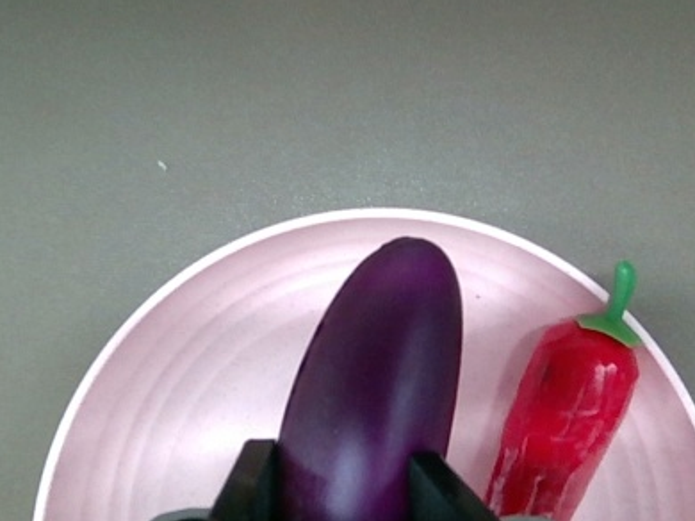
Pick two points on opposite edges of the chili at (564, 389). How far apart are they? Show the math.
True size ≈ 3.0 cm
Edge pixels: (524, 372), (625, 416)
Size in pixels = √((625 - 524)² + (416 - 372)²) = 110 px
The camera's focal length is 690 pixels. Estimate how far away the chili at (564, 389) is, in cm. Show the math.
Depth = focal length × true size / size in pixels = 690 × 3.0 / 110 = 18.8 cm
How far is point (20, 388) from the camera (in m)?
0.226
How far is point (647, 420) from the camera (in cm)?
20.6
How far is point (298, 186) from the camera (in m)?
0.231
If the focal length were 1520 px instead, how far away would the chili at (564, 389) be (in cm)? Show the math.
Depth = focal length × true size / size in pixels = 1520 × 3.0 / 110 = 41.5 cm
